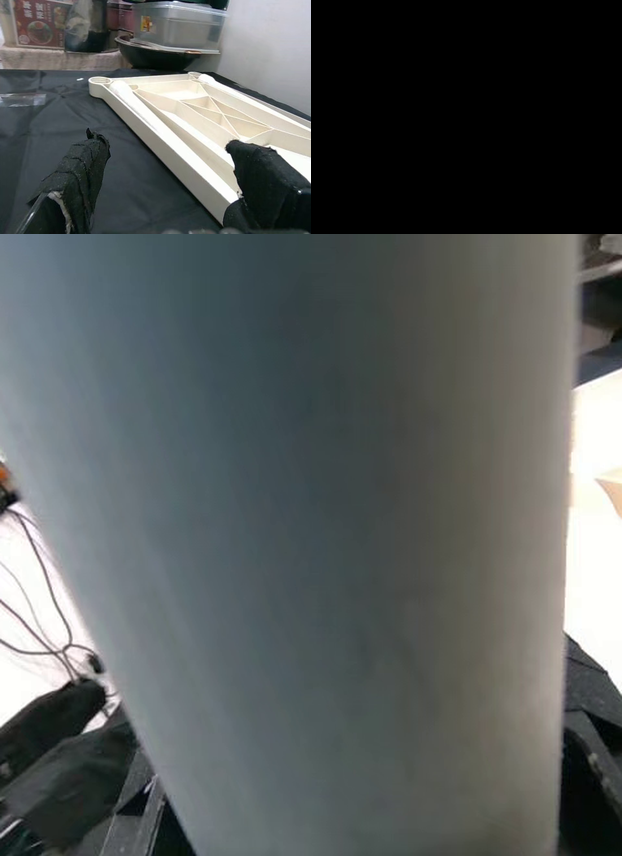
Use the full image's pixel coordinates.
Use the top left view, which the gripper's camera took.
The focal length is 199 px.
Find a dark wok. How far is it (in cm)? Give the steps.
Position in the image: (155, 53)
Edge pixels: (118, 49), (189, 64)
Size in the image = sqrt((189 - 118)^2 + (64 - 49)^2) = 73 px
True size ≈ 26.0 cm
Depth = focal length * true size / size in the image = 199 * 26.0 / 73 = 70.9 cm
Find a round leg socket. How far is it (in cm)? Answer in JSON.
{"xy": [99, 80], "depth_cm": 43.7}
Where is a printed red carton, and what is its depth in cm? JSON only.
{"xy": [36, 24], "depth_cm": 73.7}
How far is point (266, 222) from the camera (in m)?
0.073
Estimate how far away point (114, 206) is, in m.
0.202
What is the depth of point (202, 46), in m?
0.698
